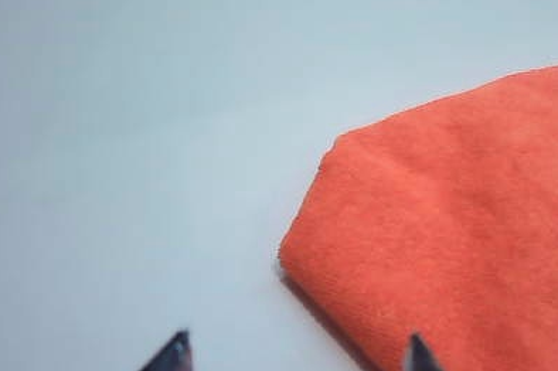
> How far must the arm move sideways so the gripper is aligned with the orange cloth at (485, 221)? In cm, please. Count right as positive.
5.8
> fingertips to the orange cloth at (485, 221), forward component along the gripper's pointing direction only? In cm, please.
14.0
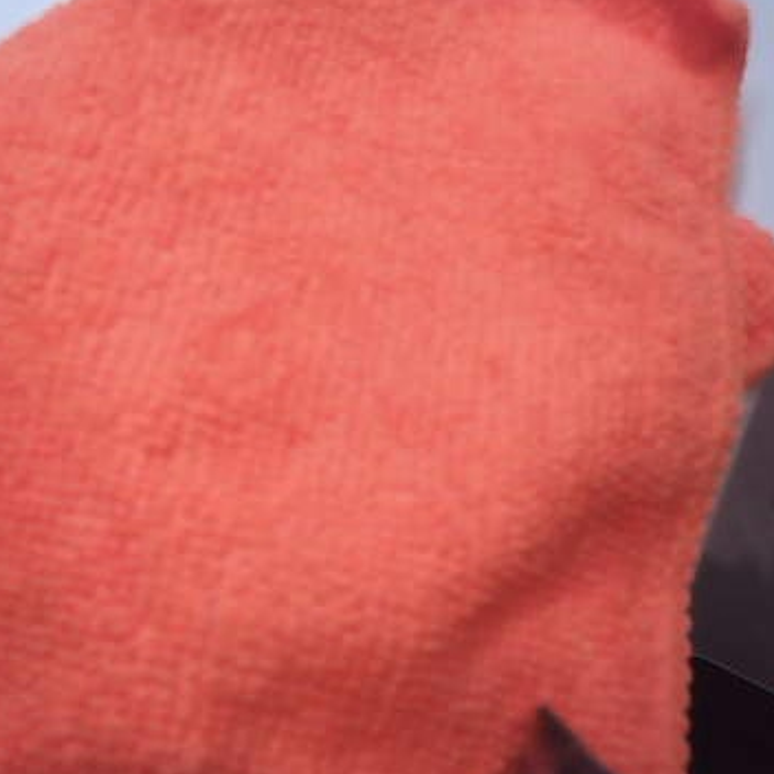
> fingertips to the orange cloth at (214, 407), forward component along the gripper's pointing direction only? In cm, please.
2.4
